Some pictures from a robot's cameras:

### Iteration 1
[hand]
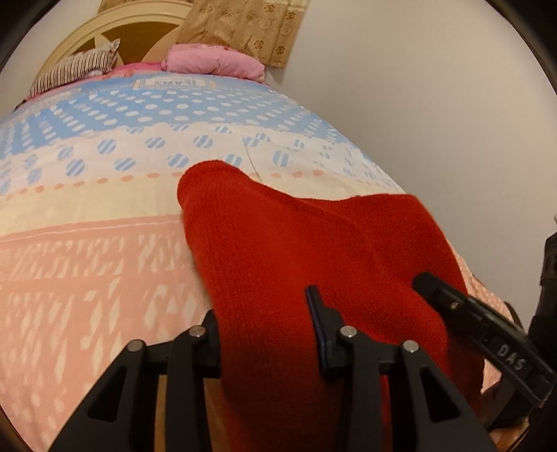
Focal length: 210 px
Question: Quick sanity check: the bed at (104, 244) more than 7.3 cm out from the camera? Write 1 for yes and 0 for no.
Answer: 1

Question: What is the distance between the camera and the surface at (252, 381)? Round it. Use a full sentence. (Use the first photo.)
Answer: The camera sees the surface at (252, 381) at a depth of 6 cm.

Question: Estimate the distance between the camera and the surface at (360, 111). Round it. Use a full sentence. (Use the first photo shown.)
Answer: The camera is separated from the surface at (360, 111) by 130 cm.


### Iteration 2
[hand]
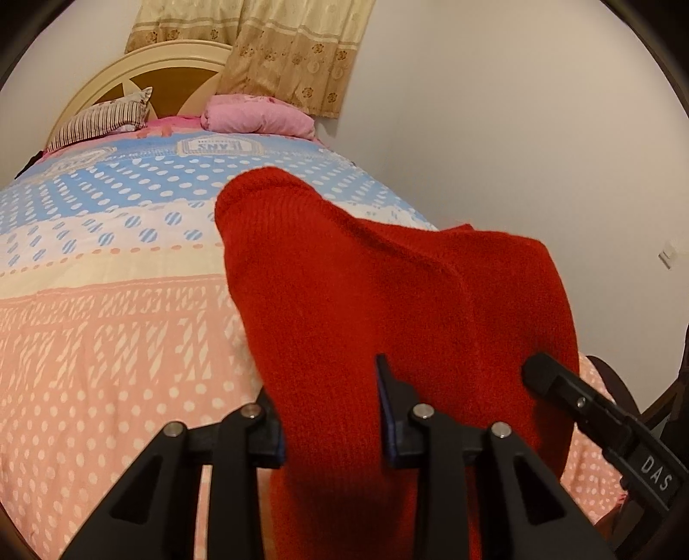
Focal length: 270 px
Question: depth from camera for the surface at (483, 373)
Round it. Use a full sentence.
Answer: The camera depth at the surface at (483, 373) is 11 cm.

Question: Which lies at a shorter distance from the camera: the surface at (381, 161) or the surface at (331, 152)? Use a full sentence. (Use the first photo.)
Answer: Between the surface at (381, 161) and the surface at (331, 152), the lens is nearest to the surface at (331, 152).

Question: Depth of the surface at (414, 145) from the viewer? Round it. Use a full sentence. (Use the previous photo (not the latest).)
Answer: The surface at (414, 145) sits 101 cm from the camera.

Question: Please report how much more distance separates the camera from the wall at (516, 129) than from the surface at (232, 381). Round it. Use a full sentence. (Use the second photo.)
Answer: Relative to the surface at (232, 381), the wall at (516, 129) is further back by 72 cm.

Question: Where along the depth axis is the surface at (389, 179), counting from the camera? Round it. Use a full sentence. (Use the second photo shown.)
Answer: The distance from the camera to the surface at (389, 179) is 187 cm.

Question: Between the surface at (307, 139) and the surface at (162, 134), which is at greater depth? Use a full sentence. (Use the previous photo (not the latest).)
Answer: Depth comparison of the surface at (307, 139) and the surface at (162, 134): the farther is the surface at (307, 139).

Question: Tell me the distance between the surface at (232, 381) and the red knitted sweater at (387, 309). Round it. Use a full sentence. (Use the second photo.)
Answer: The surface at (232, 381) and the red knitted sweater at (387, 309) sit about 15 cm from each other.

